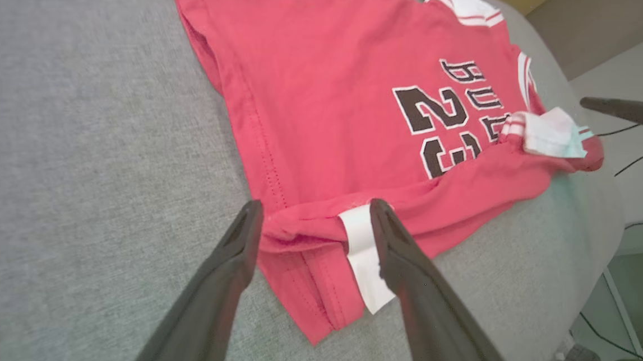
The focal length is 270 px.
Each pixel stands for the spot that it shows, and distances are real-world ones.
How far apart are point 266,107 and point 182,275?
0.339 ft

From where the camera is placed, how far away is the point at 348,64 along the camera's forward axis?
0.225 metres

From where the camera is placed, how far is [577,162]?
1.009 feet

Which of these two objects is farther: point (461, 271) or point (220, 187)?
point (461, 271)

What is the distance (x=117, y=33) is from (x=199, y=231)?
0.130 m

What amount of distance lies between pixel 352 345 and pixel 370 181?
103 mm

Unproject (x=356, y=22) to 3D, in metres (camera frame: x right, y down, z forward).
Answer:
(0.031, -0.144, 0.251)

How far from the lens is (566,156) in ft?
0.963

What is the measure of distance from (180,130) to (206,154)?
0.065ft

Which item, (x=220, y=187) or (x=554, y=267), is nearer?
(x=220, y=187)

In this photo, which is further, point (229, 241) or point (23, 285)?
point (23, 285)

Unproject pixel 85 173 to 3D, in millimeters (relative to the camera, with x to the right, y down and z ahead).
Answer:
(-114, -4, 126)

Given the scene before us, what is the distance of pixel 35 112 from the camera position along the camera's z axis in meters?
0.126

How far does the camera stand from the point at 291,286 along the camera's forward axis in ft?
0.482

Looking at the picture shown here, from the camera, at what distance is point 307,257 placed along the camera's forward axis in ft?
0.490

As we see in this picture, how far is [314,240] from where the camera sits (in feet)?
0.482

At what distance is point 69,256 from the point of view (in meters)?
0.114

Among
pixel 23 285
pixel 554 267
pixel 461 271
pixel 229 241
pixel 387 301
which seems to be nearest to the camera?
pixel 229 241

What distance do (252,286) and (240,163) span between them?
0.069 meters

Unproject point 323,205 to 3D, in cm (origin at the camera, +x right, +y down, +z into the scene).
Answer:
(0.1, 1.4, 15.3)

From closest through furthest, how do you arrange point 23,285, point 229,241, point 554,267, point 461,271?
1. point 229,241
2. point 23,285
3. point 461,271
4. point 554,267

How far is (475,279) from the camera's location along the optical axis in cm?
21.2
